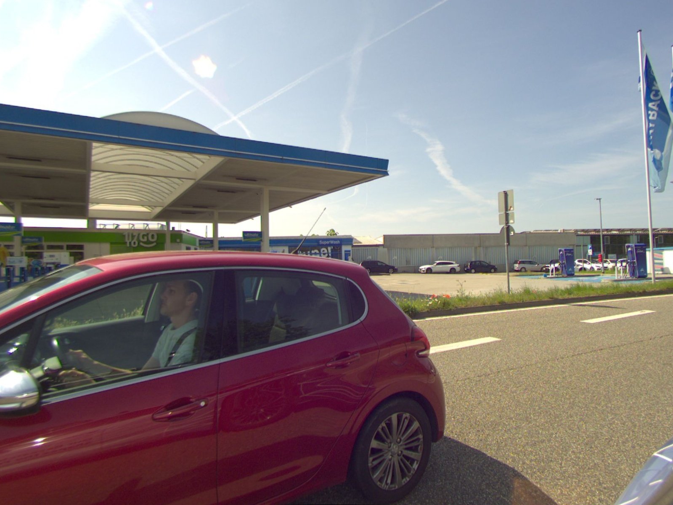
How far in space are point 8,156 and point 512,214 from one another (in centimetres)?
1615

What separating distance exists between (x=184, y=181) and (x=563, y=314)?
17153 mm

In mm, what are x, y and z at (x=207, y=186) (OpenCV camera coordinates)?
(-6132, -3020, 19771)

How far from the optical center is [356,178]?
747 inches

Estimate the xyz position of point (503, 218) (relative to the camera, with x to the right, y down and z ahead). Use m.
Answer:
(4.92, -0.97, 12.35)

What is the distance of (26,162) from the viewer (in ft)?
48.2

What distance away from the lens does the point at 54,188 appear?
19.3m

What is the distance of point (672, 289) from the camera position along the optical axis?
47.5 ft

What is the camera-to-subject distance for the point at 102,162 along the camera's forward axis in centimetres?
1811

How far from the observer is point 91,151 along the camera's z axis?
13.5 m

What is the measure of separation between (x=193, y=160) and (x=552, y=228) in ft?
184

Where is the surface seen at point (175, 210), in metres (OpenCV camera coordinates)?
(-10.60, -2.68, 27.28)

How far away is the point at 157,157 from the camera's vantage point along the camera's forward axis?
18.3 metres

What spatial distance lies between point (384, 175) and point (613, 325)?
1148 centimetres

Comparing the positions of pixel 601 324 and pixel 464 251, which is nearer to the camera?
pixel 601 324

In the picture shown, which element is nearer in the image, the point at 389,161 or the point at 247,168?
the point at 247,168

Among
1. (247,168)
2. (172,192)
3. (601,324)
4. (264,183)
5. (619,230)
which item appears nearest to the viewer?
(601,324)

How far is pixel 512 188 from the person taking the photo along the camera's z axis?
1199cm

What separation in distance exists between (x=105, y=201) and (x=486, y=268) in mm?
40102

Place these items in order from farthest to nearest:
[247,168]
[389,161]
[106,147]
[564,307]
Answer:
[389,161], [247,168], [106,147], [564,307]

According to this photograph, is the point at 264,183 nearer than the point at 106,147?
No

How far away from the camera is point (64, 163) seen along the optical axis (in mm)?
14980

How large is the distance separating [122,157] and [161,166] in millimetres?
1993
